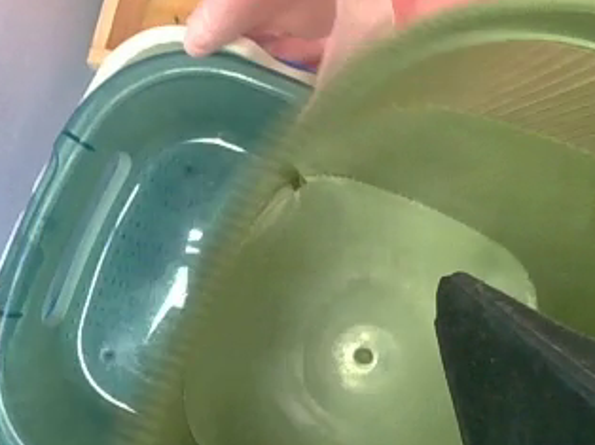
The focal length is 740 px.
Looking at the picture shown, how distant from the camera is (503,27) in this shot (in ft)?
0.557

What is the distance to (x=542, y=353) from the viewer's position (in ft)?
0.348

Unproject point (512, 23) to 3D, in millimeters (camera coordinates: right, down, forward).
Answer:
(48, -45, 169)

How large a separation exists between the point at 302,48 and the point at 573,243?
0.167 meters

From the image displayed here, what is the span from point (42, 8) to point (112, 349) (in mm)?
279

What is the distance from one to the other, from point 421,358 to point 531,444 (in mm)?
374

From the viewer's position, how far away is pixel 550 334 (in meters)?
0.111

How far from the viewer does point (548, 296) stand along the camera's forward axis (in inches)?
17.43

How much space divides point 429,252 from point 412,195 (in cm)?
4.2

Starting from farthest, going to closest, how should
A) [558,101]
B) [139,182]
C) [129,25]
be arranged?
1. [129,25]
2. [139,182]
3. [558,101]

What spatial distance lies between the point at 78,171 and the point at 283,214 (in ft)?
0.421

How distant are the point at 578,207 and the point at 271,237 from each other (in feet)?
0.622

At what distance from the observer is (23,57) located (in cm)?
55.0

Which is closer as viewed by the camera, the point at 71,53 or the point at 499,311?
the point at 499,311

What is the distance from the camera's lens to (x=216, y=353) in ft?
1.531

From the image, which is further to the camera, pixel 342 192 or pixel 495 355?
pixel 342 192

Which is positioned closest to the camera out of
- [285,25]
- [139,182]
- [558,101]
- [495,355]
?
[495,355]

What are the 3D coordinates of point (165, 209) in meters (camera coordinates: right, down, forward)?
(-0.085, -0.009, 0.471)

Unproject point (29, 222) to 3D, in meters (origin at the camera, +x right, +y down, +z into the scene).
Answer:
(-0.153, 0.000, 0.409)

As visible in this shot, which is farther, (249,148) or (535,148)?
(249,148)

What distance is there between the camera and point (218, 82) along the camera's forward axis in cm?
39.9

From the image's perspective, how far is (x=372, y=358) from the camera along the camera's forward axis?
48.0 cm

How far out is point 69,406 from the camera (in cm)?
42.7
